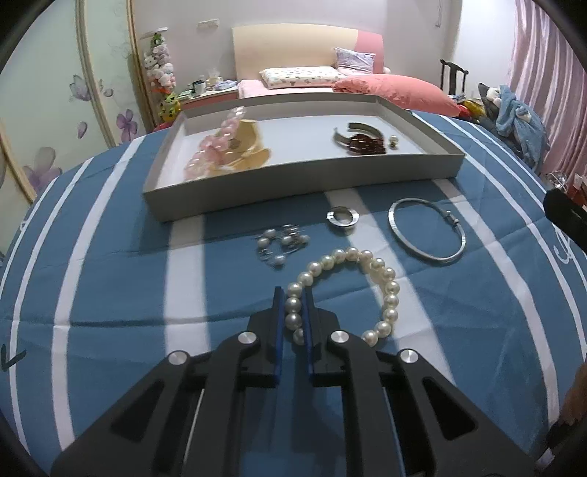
### Find a metal cuff and give the pixel.
(371,130)

### If you measured from the camera, would the point at (266,57) or the point at (462,256) be closer?
Looks like the point at (462,256).

### Does the photo show a striped cloth?
Yes.

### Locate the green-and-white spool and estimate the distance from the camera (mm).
This image doesn't seem to have a green-and-white spool in it.

